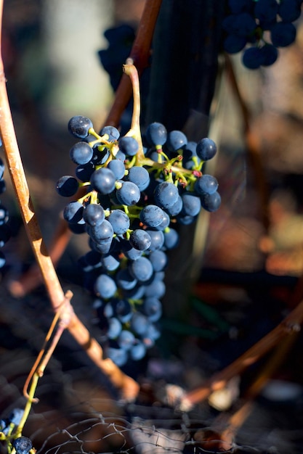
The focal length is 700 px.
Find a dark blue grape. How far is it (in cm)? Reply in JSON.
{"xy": [166, 194], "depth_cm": 33.8}
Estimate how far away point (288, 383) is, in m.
0.493
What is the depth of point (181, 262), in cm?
49.2
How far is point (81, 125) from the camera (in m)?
0.330
